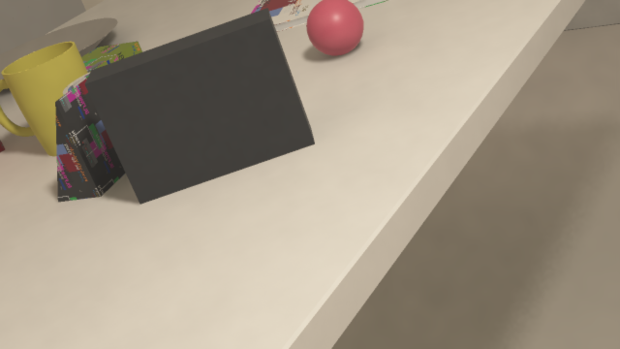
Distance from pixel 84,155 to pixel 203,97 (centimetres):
13cm
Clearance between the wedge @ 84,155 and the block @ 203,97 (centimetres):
4cm
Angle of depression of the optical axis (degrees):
23 degrees
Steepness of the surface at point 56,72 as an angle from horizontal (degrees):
90 degrees
